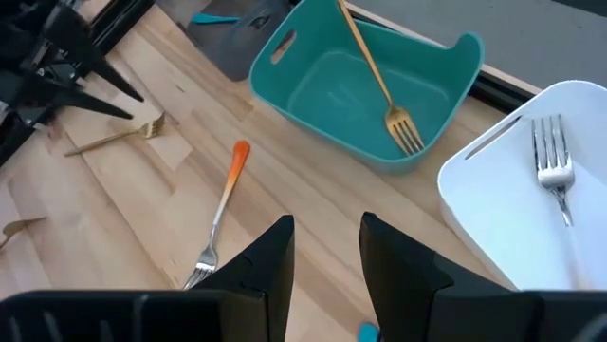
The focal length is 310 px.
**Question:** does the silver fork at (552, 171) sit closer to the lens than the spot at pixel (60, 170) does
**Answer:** Yes.

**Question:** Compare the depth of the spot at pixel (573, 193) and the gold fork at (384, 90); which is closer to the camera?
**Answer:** The spot at pixel (573, 193).

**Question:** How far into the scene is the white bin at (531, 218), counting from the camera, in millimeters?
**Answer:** 269 mm.

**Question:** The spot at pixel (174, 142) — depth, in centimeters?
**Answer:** 43.7 cm.

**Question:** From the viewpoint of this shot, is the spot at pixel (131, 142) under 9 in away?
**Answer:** No.

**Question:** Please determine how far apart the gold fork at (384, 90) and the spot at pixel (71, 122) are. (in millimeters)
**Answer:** 521 mm.

